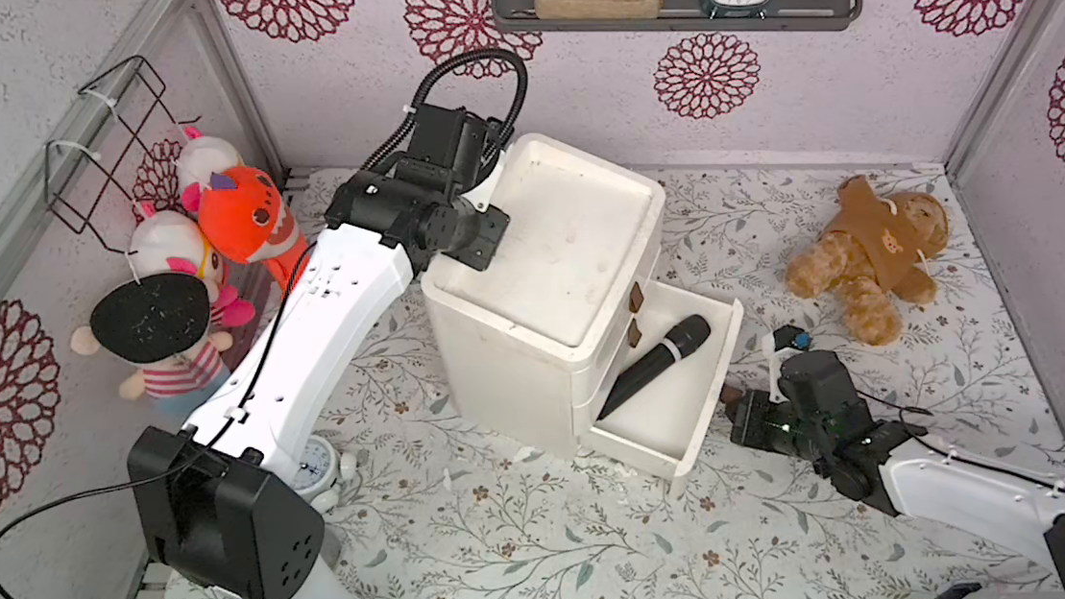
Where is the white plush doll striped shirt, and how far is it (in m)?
(160, 241), 0.870 m
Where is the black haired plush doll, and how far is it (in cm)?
(157, 323), 78.0 cm
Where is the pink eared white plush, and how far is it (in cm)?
(201, 156), 96.7 cm
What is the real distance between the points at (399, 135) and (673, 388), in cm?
54.7
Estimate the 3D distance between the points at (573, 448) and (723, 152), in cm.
61.1
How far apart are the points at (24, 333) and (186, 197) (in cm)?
26.4
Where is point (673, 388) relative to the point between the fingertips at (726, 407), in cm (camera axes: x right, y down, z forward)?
-6.0, -1.1, 6.5
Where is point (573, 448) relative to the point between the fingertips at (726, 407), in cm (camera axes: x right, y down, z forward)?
-19.6, 5.2, -0.3
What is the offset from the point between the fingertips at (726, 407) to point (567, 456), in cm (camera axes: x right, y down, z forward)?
-20.4, 6.2, -0.3
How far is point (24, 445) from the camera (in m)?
0.723
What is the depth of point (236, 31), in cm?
106.5
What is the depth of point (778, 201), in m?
1.203
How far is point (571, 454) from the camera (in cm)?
91.3
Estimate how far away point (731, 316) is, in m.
0.966
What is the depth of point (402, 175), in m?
0.608
